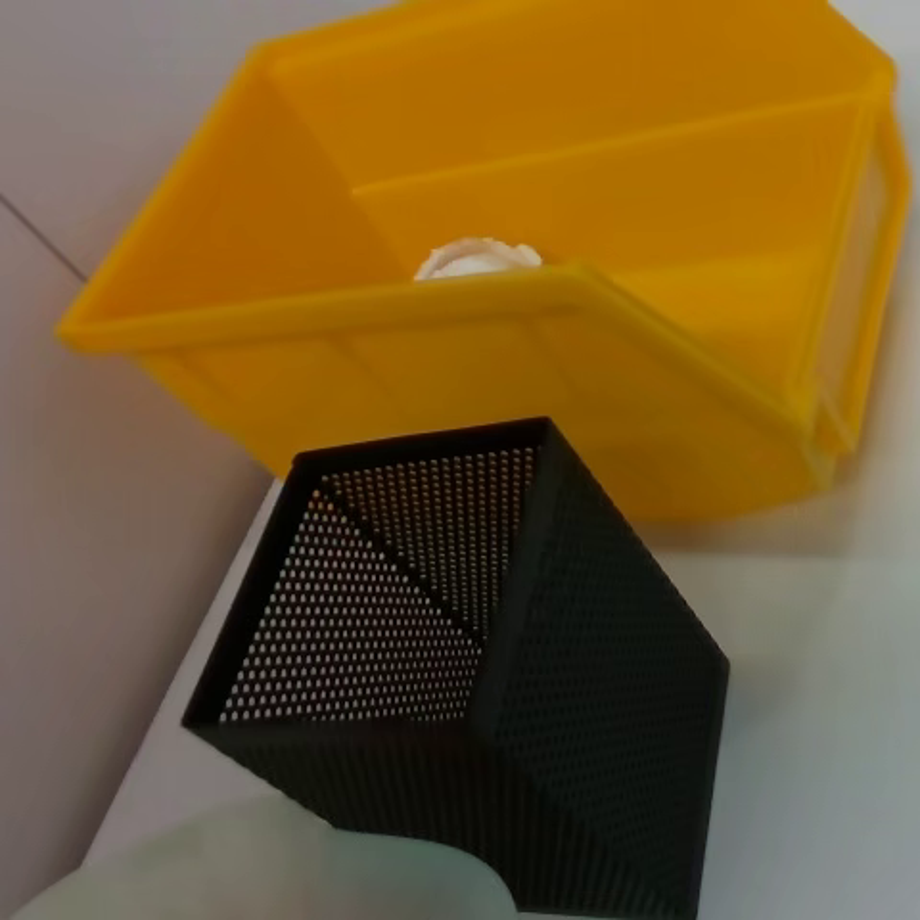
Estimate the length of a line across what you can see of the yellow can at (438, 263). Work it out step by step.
Real size: about 24.1 cm
Edges: (102, 263), (896, 263)
Size in pixels = 896 - 102 = 794 px
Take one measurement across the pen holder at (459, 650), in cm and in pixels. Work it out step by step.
Real size: about 12.7 cm
Edges: (260, 544), (718, 745)
Size in pixels = sqrt((718 - 260)^2 + (745 - 544)^2) = 500 px
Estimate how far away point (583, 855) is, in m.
0.25
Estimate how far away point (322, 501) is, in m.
0.28
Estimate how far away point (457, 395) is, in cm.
32.6
